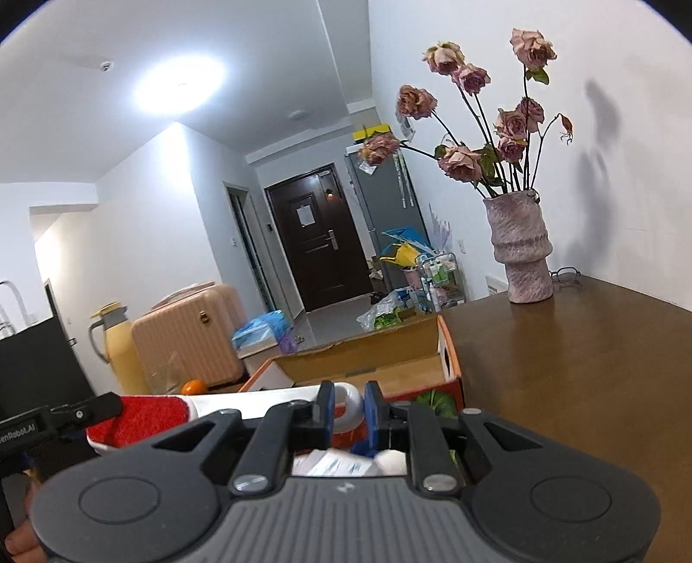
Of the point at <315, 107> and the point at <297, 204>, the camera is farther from the point at <297, 204>.
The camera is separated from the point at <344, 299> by 5.1 m.
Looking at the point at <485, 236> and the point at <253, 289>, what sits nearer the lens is the point at <485, 236>.
